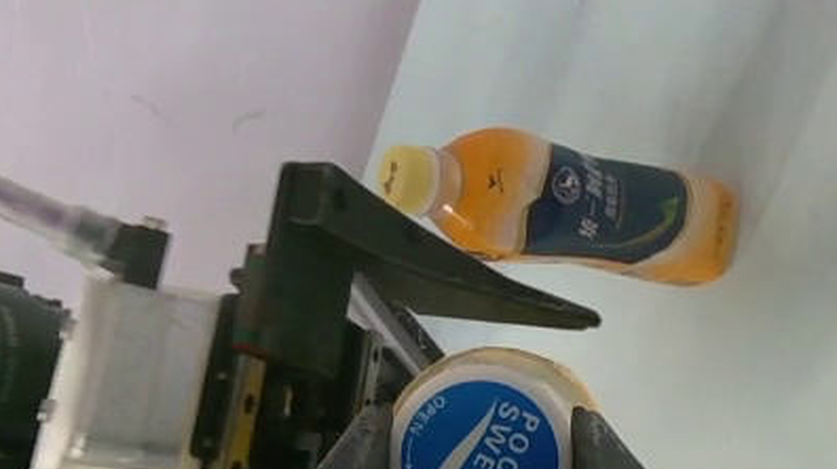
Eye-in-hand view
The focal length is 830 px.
* **true distance the yellow cap at pixel <408, 172> to the tall yellow juice bottle at pixel <508, 193> (cm):** 5.0
* **width across the tall yellow juice bottle at pixel <508, 193> (cm):** 5.6
